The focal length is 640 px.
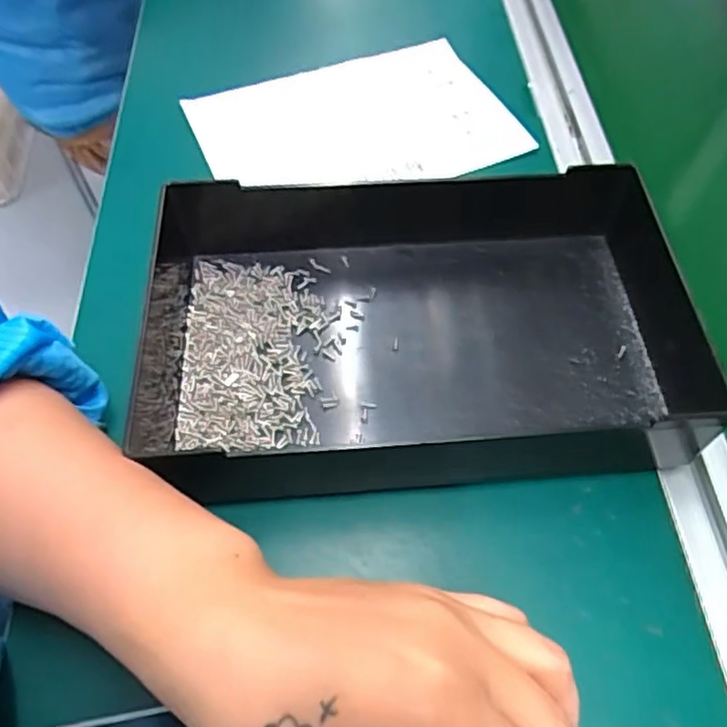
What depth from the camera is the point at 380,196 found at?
0.361 metres

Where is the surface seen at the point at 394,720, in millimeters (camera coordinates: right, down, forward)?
(8, 86, 150)

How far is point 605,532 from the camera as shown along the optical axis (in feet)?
0.950

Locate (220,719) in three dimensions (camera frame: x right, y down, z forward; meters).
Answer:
(-0.037, 0.093, 0.165)

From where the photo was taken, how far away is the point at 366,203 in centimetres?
36.5

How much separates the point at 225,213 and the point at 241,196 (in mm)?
16

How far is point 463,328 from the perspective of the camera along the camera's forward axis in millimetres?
351

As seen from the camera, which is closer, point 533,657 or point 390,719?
point 390,719

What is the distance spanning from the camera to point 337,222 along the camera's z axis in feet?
1.233

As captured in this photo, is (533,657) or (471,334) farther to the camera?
(471,334)

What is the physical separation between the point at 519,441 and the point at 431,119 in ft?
1.039

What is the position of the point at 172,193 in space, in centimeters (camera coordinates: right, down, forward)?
(-9.8, -8.8, 34.8)

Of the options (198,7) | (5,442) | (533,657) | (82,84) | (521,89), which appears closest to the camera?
(533,657)

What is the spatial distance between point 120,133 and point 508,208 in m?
0.337

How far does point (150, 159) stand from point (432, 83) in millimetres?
225

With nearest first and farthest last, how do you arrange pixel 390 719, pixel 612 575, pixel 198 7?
pixel 390 719 → pixel 612 575 → pixel 198 7

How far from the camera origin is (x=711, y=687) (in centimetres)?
24.9

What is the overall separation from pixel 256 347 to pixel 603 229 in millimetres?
219

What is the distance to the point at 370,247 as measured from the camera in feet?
1.267

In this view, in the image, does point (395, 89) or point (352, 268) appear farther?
point (395, 89)

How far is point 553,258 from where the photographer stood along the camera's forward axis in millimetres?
380

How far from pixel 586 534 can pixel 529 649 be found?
0.121 m

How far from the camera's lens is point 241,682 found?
0.167 m
